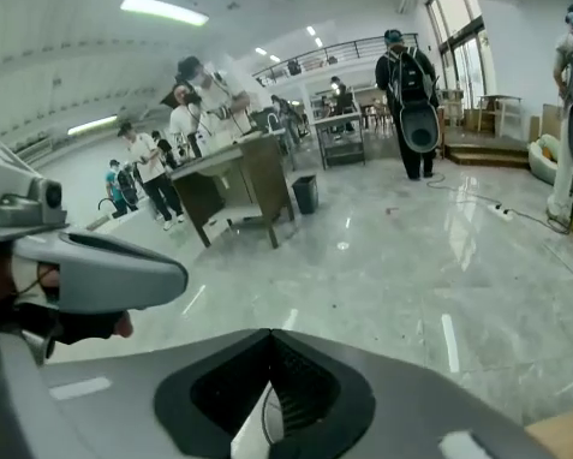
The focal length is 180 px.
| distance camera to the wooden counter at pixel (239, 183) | 1.6 m |
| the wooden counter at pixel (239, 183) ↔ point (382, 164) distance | 2.1 m |
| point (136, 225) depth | 1.3 m |
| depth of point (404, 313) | 0.7 m |
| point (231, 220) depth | 2.0 m |
